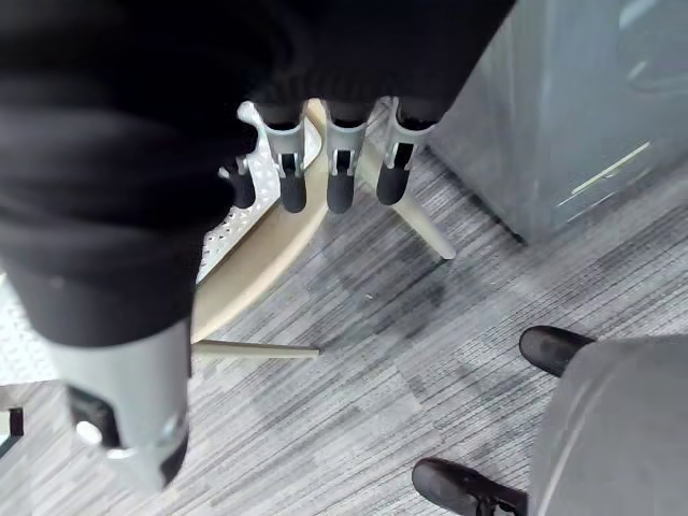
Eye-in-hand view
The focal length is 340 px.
whether the spot at 490,350 is farther from the viewer than the spot at 221,431
Answer yes or no. no
How much more depth does the spot at 213,492 have than the spot at 683,177? 26.2 centimetres
camera to the spot at 630,29 distance pls 19.7 centimetres
Please compute the straight-line distance between the spot at 638,196 and the spot at 683,177. 5.6 centimetres
please estimate depth for the spot at 638,196 47.8 centimetres
I want to know how far the spot at 501,240 is from the camera. 54.3 centimetres
If I drew a straight line from the spot at 213,492 to the spot at 221,431, how long would it be? 12.6 centimetres
